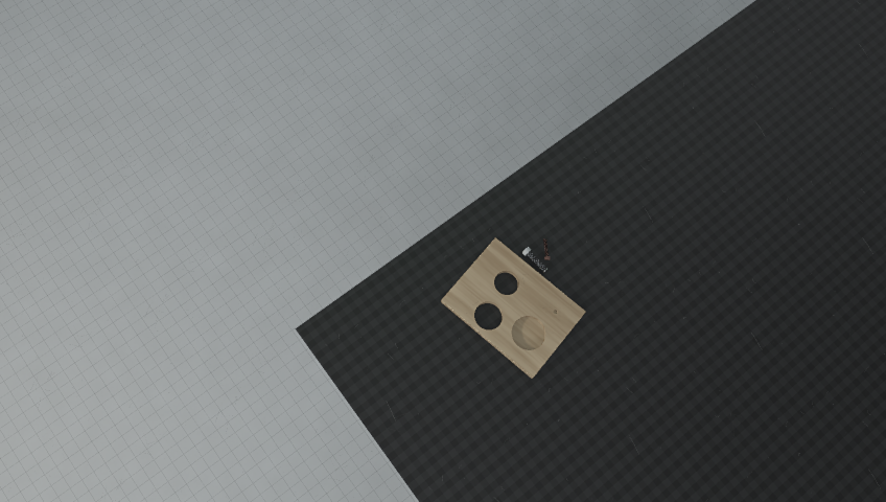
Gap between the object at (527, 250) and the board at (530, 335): 6 millimetres
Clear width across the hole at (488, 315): 39 millimetres
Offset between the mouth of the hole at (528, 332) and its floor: 9 millimetres
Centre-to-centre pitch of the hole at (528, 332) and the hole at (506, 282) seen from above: 74 millimetres
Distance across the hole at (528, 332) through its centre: 46 millimetres
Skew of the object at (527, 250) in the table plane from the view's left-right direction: 46 deg
